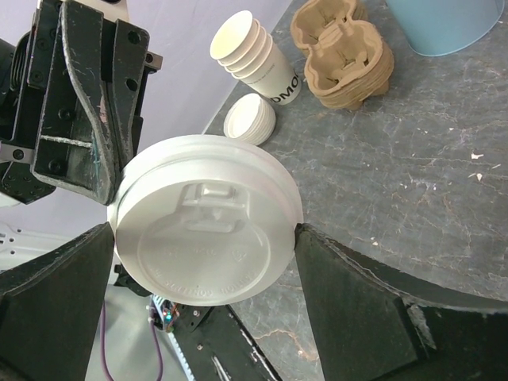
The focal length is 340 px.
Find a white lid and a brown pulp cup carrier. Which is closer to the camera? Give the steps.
White lid: at (204, 210), depth: about 13.8 cm
Brown pulp cup carrier: at (340, 41), depth: about 48.9 cm
Depths: 13.8 < 48.9
Closer to the camera: white lid
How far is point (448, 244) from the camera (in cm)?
36.3
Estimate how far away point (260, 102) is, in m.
0.596
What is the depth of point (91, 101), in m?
0.166
